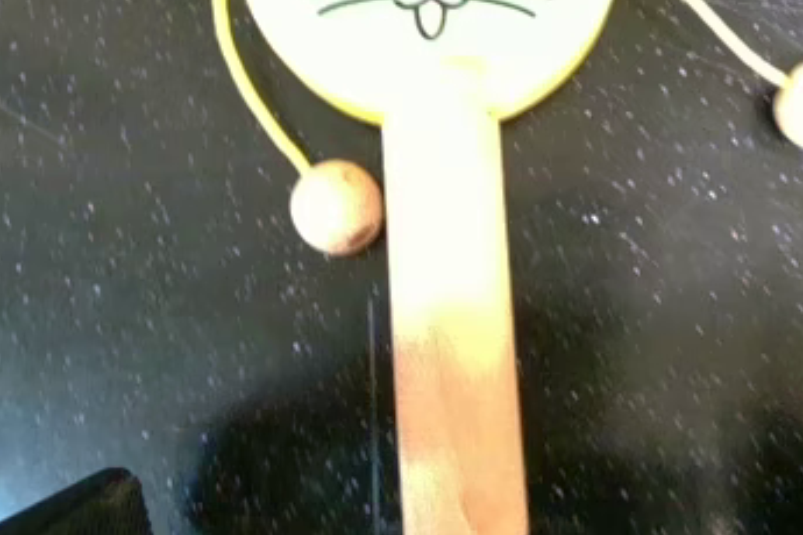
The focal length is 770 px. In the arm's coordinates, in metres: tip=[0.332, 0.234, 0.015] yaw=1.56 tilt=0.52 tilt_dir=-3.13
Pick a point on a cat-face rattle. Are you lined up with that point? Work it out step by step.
Cat-face rattle: at (434, 182)
Spot straight below the gripper: (512, 492)
Error right in the image ≈ -0.009 m
Error up in the image ≈ 0.039 m
Image right, in the arm's axes = (cos(yaw), sin(yaw)) = (cos(1.56), sin(1.56)) = (0.011, 1.000)
Image up, in the arm's axes = (-sin(yaw), cos(yaw)) = (-1.000, 0.011)
Move = error right * image right + error up * image up = -0.009 * (0.011, 1.000) + 0.039 * (-1.000, 0.011) = (-0.039, -0.009) m
Target = tip + move = (0.332, 0.234) + (-0.039, -0.009) = (0.293, 0.225) m
Distance to move = sqrt((-0.039)^2 + (-0.009)^2) = 0.040 m
Lined up (within 0.02 m)? 0.040 >= 0.02, so no
